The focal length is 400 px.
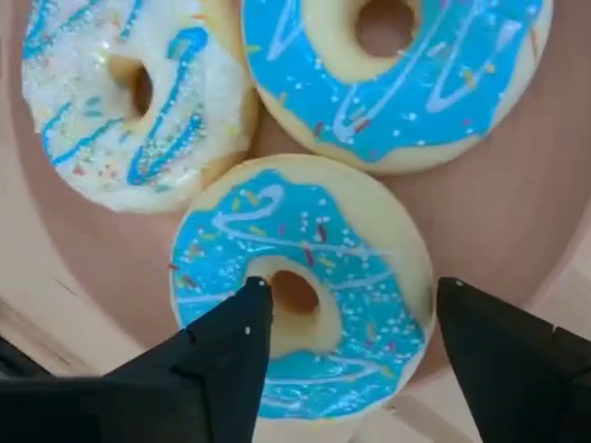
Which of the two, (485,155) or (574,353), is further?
(485,155)

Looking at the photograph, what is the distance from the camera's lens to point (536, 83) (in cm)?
10.7

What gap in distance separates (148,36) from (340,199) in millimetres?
72

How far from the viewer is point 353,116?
105mm

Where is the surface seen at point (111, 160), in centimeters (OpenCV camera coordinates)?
(-5.7, -1.9, 12.8)

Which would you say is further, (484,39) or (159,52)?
(159,52)

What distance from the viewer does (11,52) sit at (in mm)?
146

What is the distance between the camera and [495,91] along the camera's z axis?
96 millimetres

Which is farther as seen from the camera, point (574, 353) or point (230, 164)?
point (230, 164)

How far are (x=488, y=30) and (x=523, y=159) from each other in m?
0.039

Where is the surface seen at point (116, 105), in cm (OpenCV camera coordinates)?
(-5.5, -3.6, 12.6)

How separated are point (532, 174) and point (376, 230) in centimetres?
5.1

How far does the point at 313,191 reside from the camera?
0.103 metres

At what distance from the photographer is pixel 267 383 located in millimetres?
112

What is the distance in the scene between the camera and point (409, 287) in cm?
10.3

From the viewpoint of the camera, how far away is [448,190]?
0.125 meters

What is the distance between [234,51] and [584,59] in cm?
9.5

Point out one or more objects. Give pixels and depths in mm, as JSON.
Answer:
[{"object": "plain blue-iced donut", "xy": [397, 67], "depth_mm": 100}, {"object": "sprinkled blue donut", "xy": [298, 295], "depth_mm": 115}]
